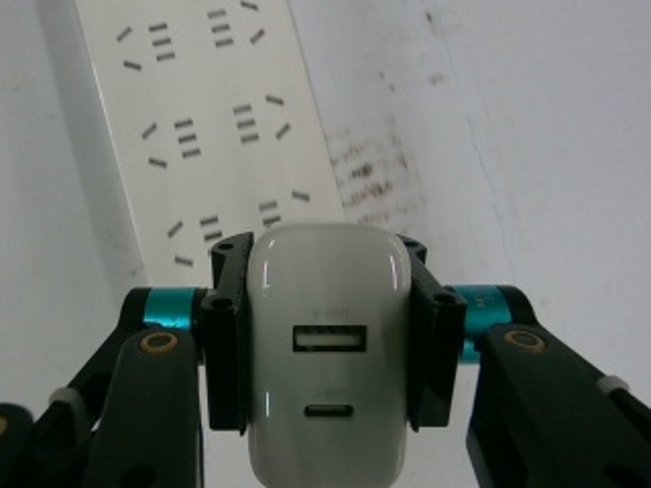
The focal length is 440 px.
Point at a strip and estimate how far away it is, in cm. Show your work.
Location: (214, 123)
Endpoints: (115, 150), (312, 98)
Apparent size = sqrt((312 - 115)^2 + (150 - 98)^2) = 204 px
Real size ≈ 8.5 cm
Depth = focal length * real size / apparent size = 440 * 8.5 / 204 = 18.3 cm
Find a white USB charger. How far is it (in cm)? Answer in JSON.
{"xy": [330, 346], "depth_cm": 8.1}
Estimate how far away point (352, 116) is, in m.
0.217
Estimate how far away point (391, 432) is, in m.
0.083
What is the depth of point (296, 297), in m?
0.080
